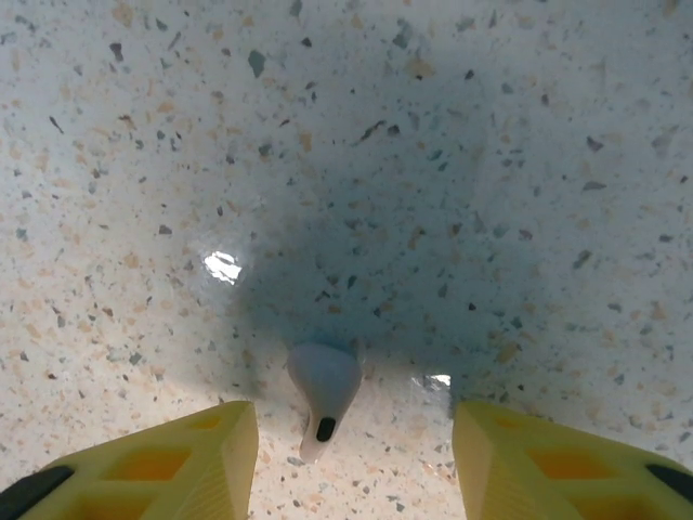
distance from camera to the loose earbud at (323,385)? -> ~3.4 inches
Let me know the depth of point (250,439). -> ~3.5 inches
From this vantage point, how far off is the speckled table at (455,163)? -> ~3.1 inches
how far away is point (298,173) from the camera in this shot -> ~3.3 inches
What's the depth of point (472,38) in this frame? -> ~2.9 inches
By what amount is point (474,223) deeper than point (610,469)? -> ~0.8 inches
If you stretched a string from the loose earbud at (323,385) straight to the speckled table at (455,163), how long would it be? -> ~2.0 inches
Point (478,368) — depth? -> ~3.7 inches
